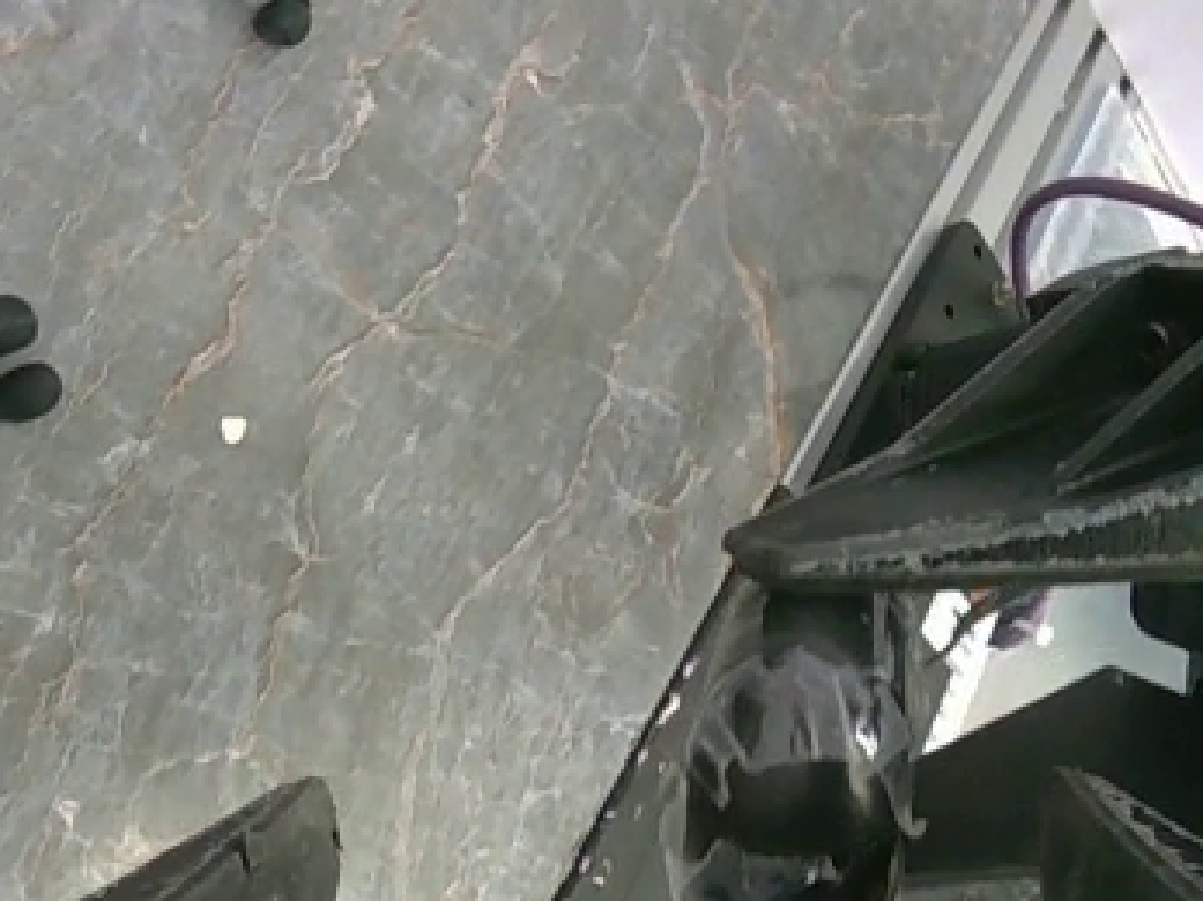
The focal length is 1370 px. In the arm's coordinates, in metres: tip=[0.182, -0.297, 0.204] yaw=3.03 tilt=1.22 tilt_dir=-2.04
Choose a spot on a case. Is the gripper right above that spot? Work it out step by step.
Case: at (788, 798)
Going straight down, the gripper lands at: (683, 798)
Error right in the picture ≈ -0.003 m
Error up in the picture ≈ -0.001 m
Picture right, in the arm's axes = (cos(yaw), sin(yaw)) = (cos(3.03), sin(3.03)) = (-0.994, 0.111)
Picture up, in the arm's axes = (-sin(yaw), cos(yaw)) = (-0.111, -0.994)
Move = error right × picture right + error up × picture up = -0.003 × (-0.994, 0.111) + (-0.001) × (-0.111, -0.994) = (0.003, 0.001) m
New position = tip + move = (0.182, -0.297) + (0.003, 0.001) = (0.185, -0.296) m
Distance to move = √(0.003² + 0.001²) = 0.003 m
Lined up (within 0.02 m)? 0.003 < 0.02, so yes
